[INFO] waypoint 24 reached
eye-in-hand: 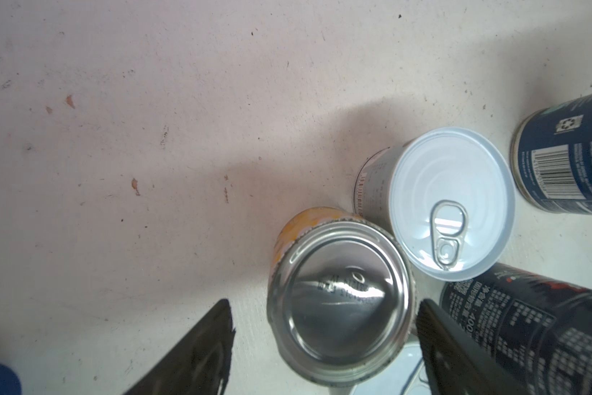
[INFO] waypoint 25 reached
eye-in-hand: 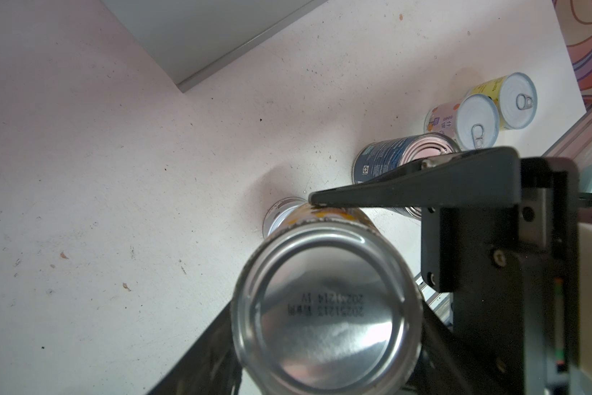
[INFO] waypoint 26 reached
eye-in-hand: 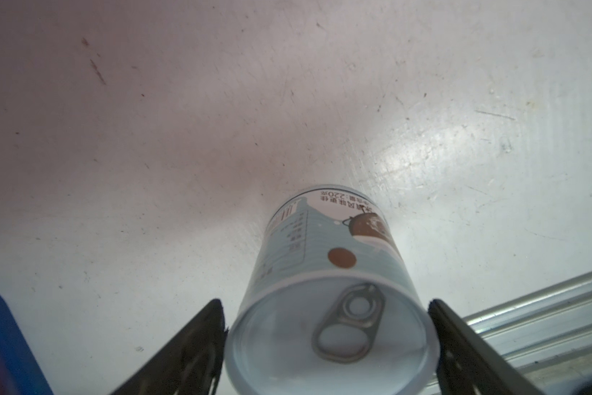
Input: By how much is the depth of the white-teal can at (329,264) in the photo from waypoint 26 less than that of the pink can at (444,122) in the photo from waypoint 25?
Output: 251 millimeters
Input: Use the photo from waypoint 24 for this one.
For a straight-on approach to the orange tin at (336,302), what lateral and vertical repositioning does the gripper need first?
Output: 5 millimeters to the right / 8 millimeters up
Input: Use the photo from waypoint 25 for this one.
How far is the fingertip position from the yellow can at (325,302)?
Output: ~19 millimeters
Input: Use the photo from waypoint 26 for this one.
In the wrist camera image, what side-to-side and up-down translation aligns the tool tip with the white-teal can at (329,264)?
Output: 2 millimeters to the right / 26 millimeters up
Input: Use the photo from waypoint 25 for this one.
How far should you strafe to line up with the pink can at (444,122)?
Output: 168 millimeters to the right
